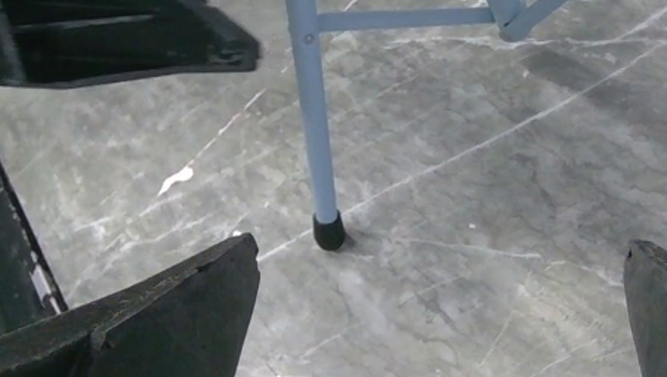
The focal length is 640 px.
Compute the depth of point <648, 37> in camera coordinates.
36.8 cm
What is the true 3D distance from point <158, 18> to point <139, 138>?
33.5 cm
Tell me the distance from the camera to point <139, 138>.
56.2 cm
Let me know the depth of point <555, 315>.
33.4 cm
I'd like the distance from the camera to point <469, 336>.
35.4 cm
Where along the depth axis is point <158, 18>, counting from the camera?
24.1 cm
How far off is point <476, 311> from whoever took this picture?
35.8 cm
Length of the straight line joining point <401, 129> and point <469, 336>?
14.9 cm
